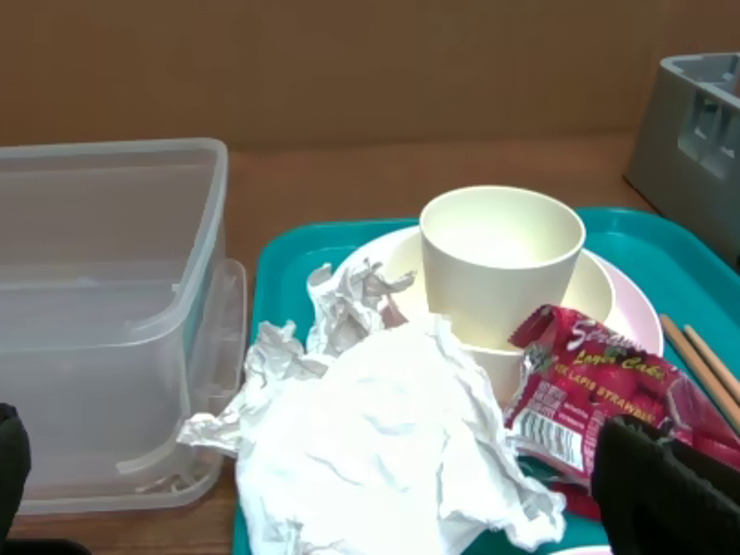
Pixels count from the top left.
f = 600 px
nearer the camera, the round pale plate at pixel (394,250) or the white cup:
the white cup
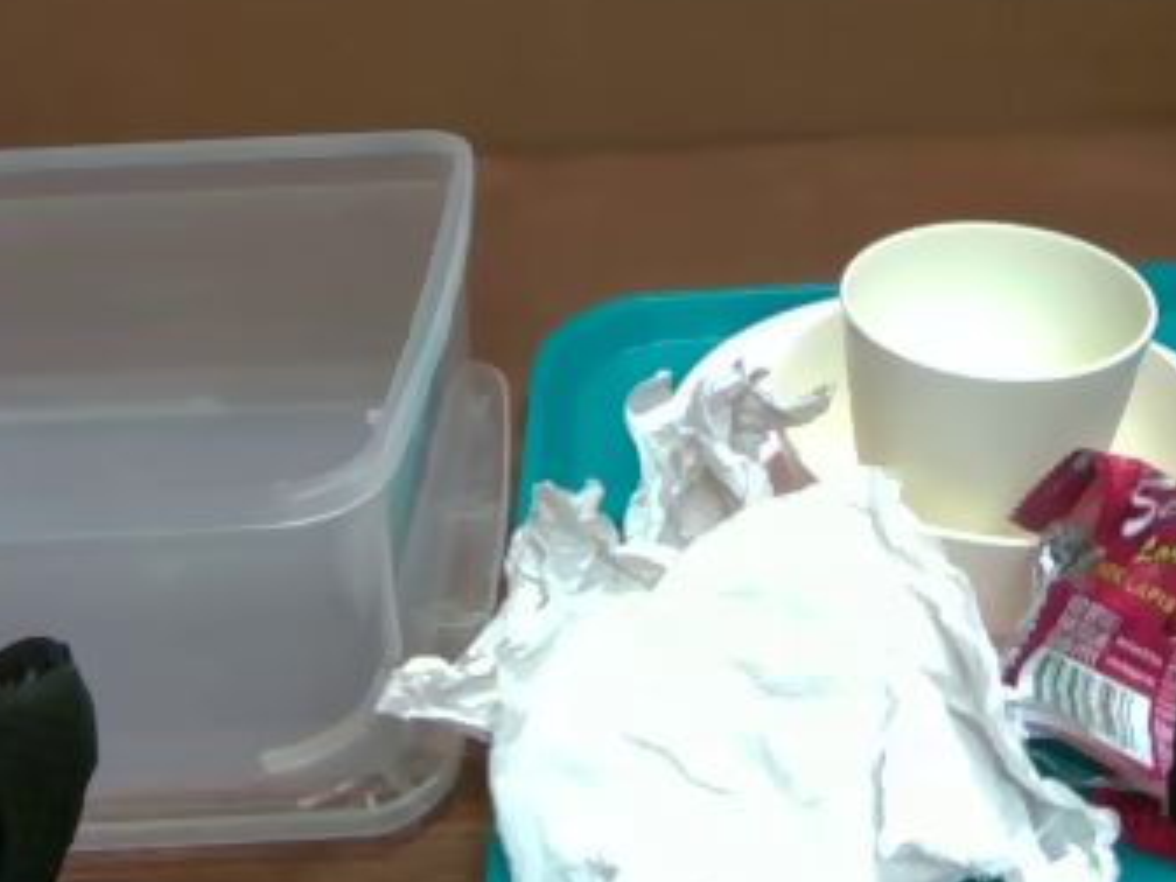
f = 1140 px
nearer the camera, the white cup or the red snack wrapper:
the red snack wrapper
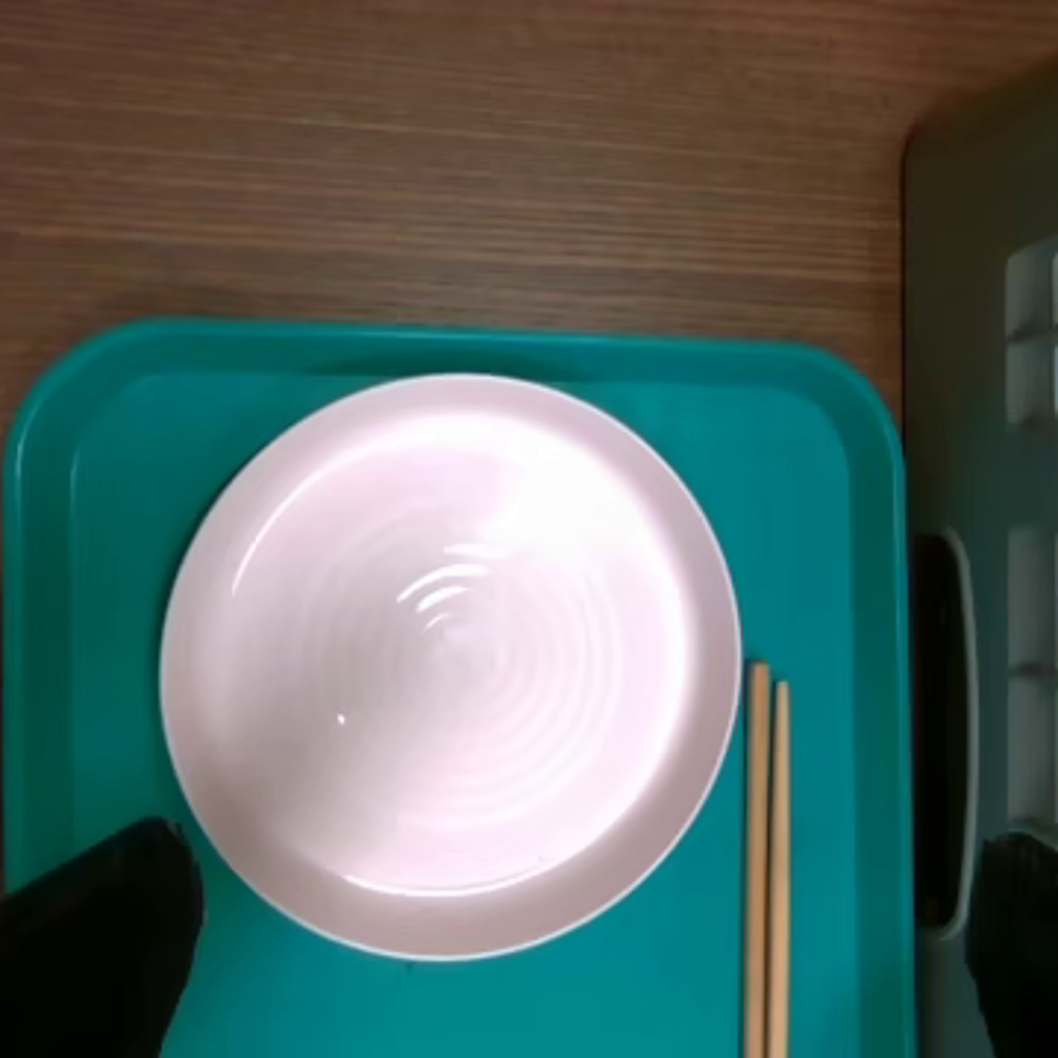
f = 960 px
nearer the camera, the teal tray or the thin wooden chopstick at pixel (756,671):
the teal tray
